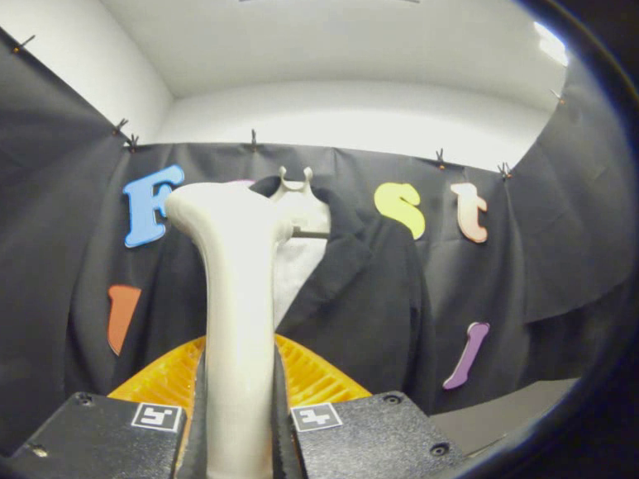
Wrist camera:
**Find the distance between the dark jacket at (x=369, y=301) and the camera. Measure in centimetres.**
34.5

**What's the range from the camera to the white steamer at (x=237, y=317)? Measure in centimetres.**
11.1

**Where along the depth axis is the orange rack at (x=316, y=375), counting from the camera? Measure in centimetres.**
10.0

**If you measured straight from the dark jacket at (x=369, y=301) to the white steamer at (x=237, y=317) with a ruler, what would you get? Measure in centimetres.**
26.2

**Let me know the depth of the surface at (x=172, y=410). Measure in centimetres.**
5.6

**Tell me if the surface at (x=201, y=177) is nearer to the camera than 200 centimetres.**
yes

